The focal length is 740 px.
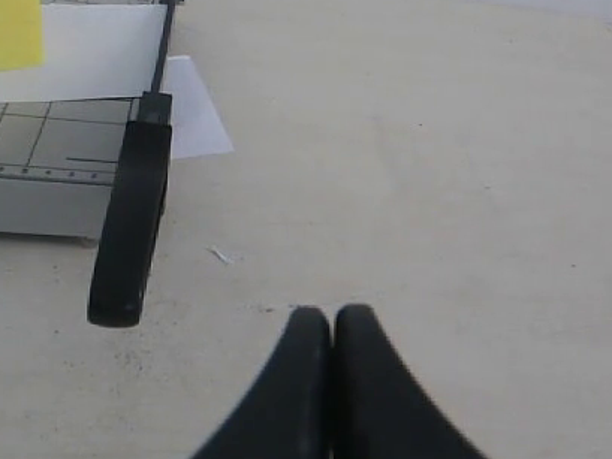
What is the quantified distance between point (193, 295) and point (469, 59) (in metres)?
0.343

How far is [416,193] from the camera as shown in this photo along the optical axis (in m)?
0.443

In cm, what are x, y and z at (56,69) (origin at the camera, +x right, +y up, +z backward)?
(-14.0, 9.0, -41.5)

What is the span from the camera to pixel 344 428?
9.4cm

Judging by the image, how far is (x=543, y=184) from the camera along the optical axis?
47.2cm

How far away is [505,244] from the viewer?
421 mm

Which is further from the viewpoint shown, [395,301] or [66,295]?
[395,301]

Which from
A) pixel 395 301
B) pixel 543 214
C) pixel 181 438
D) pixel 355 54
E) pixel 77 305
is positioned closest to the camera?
pixel 181 438

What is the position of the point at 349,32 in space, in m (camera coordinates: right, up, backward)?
(0.035, 0.162, -0.592)

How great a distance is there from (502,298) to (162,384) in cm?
17.9

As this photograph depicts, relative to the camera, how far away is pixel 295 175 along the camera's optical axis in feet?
1.437

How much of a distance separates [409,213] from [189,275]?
136mm

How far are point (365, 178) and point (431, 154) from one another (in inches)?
2.27

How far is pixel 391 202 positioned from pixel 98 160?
16.8 cm

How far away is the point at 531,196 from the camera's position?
1.510 feet

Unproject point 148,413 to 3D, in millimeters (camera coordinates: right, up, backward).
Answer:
(-63, -73, -309)

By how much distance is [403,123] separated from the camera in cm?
50.0

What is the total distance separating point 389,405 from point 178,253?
0.298m

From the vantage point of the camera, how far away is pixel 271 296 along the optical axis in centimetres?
36.5

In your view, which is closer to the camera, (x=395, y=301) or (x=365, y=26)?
(x=395, y=301)

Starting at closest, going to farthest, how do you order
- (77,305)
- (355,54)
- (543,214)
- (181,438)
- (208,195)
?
(181,438), (77,305), (208,195), (543,214), (355,54)

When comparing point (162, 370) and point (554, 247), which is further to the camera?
point (554, 247)

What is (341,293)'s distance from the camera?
1.222ft
